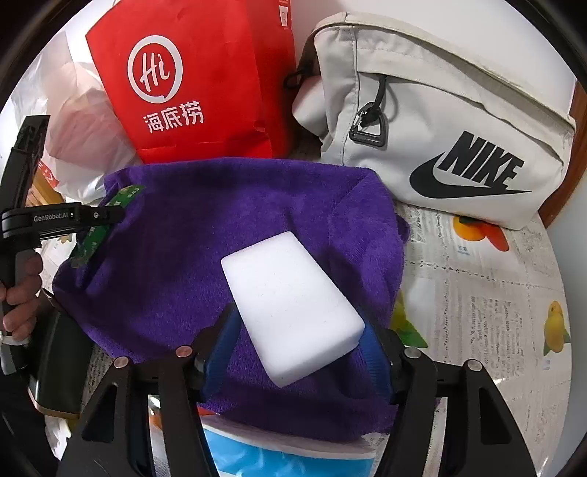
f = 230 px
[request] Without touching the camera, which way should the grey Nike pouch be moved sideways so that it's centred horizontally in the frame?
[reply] Left.
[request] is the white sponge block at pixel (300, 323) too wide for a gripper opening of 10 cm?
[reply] No.
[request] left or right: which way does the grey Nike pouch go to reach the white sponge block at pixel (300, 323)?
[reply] Left.
